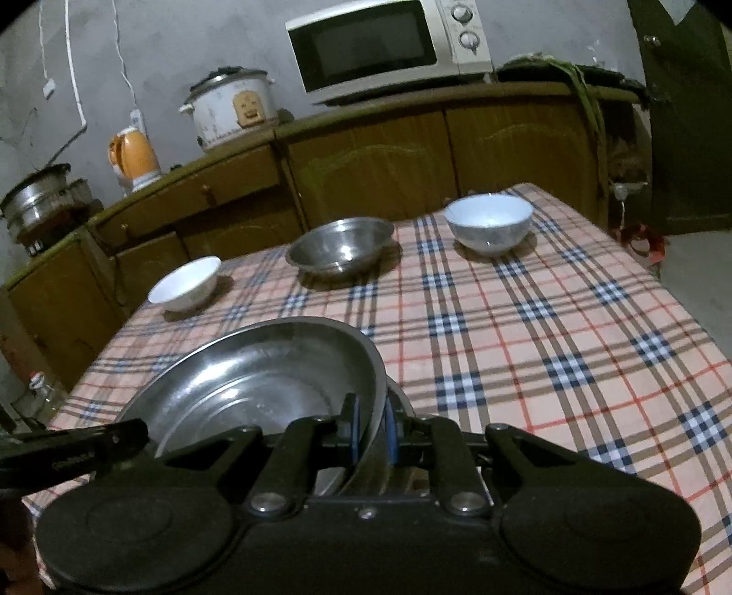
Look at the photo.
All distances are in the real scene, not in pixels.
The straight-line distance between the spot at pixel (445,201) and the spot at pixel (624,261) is 18 in.
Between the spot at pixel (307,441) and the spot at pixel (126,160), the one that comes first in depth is the spot at pixel (307,441).
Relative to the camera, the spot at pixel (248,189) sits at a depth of 30 in.
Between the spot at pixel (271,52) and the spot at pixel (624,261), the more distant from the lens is the spot at pixel (271,52).
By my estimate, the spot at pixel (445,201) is 29 in from the camera.
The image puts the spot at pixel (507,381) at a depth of 11 in.
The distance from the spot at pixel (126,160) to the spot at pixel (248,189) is 21 in.
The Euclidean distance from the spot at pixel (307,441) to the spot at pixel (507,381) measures 9 in.
